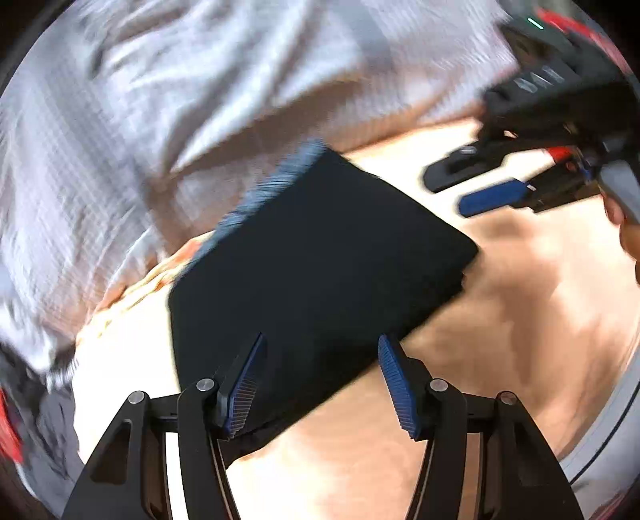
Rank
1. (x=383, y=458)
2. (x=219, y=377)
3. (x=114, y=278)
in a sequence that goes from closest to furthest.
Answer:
(x=219, y=377) → (x=383, y=458) → (x=114, y=278)

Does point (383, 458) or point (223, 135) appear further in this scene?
point (223, 135)

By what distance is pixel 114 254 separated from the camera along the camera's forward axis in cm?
27.2

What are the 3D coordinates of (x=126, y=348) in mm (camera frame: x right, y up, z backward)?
(-308, -119, -286)

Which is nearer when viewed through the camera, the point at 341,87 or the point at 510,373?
the point at 510,373

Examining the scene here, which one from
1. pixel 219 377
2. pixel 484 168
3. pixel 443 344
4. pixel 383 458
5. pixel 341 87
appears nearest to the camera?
pixel 219 377

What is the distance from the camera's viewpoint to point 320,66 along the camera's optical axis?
21.2 centimetres

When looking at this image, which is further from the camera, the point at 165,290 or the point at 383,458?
the point at 165,290

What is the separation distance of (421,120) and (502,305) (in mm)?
294

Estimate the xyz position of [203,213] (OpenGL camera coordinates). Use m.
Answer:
(-0.164, 0.082, -0.307)

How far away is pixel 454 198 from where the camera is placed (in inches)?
9.55

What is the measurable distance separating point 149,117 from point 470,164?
1.097 feet

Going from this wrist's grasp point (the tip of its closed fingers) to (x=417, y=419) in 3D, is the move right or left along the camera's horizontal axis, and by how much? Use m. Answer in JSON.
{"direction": "right", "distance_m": 0.029}

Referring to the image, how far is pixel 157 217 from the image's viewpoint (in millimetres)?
277

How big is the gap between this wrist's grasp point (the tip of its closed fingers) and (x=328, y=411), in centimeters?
11.2

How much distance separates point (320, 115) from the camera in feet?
0.847

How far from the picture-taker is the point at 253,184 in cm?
30.2

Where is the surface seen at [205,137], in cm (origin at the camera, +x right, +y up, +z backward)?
(-13.6, 15.8, -23.3)

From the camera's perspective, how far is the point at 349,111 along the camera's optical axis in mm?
265

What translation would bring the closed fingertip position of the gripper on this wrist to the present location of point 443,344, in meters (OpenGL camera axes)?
(0.107, -0.029, -0.062)

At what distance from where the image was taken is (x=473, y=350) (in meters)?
0.180

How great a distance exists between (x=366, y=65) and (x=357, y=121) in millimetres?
81

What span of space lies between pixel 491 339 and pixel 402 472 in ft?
0.454

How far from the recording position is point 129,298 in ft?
1.034

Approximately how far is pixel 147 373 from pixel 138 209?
228 millimetres

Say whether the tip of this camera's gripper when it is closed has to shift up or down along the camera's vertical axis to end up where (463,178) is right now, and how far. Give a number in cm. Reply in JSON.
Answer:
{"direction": "up", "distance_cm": 9.6}

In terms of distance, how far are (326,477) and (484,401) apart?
17.6cm
